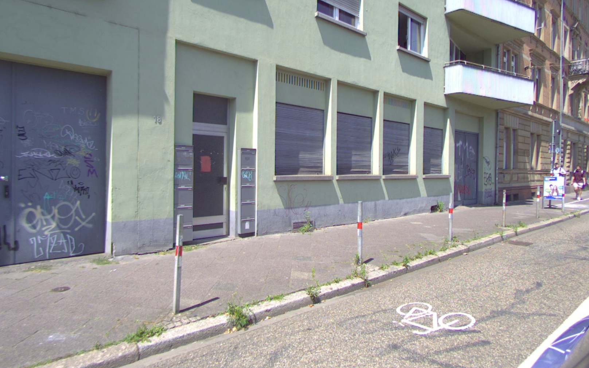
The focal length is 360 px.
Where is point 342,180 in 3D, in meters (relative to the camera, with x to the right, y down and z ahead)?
(1.21, -0.10, 9.26)

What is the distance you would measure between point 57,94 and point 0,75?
712 mm

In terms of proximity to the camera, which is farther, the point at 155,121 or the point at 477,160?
the point at 477,160

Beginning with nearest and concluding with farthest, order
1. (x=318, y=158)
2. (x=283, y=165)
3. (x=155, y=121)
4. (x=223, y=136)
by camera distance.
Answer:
1. (x=155, y=121)
2. (x=223, y=136)
3. (x=283, y=165)
4. (x=318, y=158)

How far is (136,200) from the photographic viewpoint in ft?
18.8

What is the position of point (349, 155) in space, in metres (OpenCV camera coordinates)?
(1.46, -0.73, 9.75)

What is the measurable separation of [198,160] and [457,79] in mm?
9751

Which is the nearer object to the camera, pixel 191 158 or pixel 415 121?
pixel 191 158

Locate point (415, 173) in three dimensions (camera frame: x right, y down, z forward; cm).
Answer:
(379, -34, 1172)

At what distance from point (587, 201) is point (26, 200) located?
73.4ft

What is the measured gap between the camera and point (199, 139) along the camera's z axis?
6807 mm

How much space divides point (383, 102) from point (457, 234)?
13.2ft

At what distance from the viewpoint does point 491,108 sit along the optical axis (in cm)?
1570

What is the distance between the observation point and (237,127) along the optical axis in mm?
7145

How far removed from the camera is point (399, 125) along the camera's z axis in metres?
11.4

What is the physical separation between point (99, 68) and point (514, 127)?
59.4ft

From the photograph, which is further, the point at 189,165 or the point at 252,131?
the point at 252,131

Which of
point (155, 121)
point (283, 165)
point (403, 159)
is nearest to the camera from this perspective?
point (155, 121)

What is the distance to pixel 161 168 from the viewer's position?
598 cm

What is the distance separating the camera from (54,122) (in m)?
5.11

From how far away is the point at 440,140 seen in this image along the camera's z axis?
13221 mm

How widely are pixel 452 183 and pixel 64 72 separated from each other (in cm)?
1237

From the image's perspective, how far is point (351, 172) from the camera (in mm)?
9784
